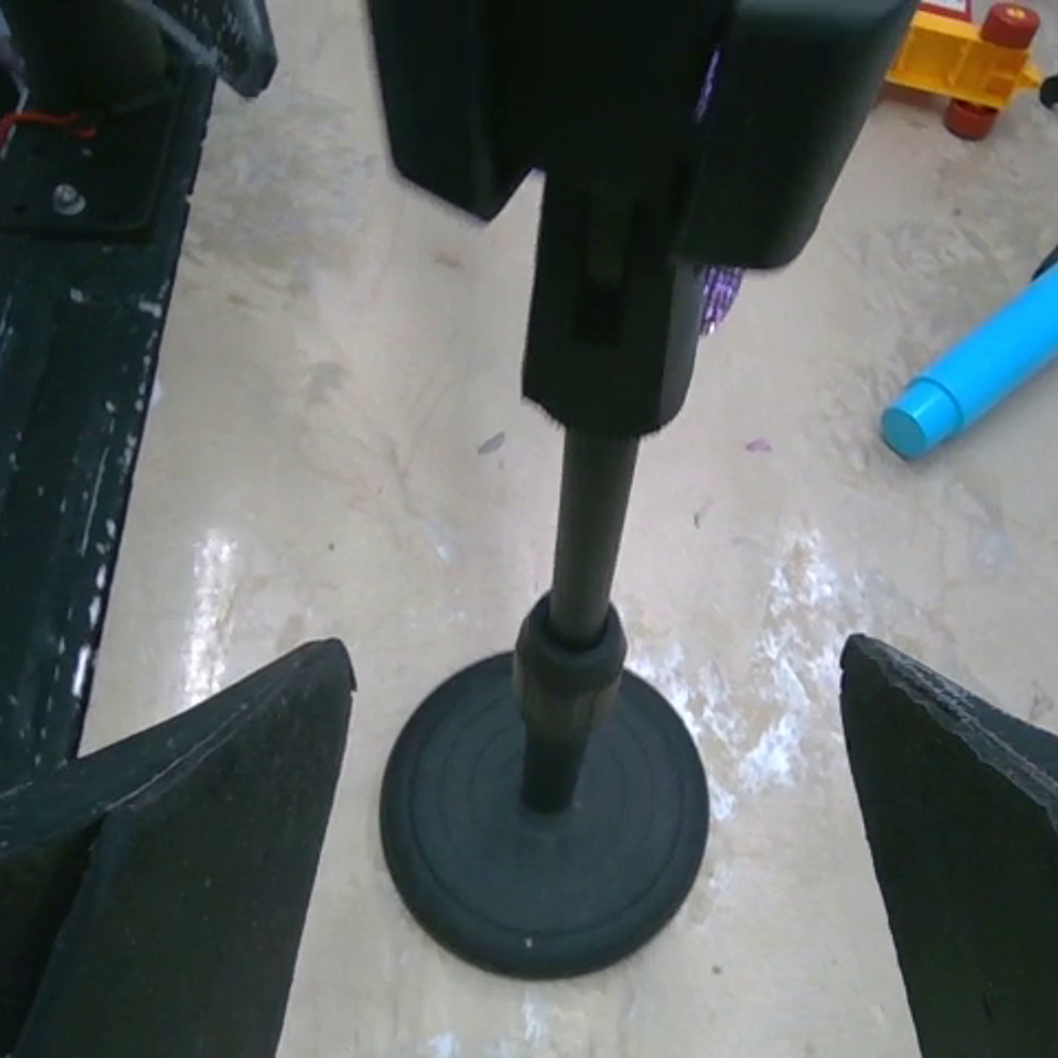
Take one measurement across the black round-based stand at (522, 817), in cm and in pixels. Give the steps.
Physical size ≈ 10.7 cm
Edges: (381, 795), (703, 847)
Size in pixels = √((703 − 381)² + (847 − 795)²) = 326 px
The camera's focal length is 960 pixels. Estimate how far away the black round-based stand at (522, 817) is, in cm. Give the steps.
Depth = focal length × physical size ÷ size in pixels = 960 × 10.7 ÷ 326 = 31.5 cm
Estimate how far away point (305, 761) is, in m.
0.13
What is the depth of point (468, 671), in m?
0.34
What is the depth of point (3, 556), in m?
0.35
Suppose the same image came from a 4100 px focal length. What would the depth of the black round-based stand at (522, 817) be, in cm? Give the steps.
Depth = focal length × physical size ÷ size in pixels = 4100 × 10.7 ÷ 326 = 134.6 cm
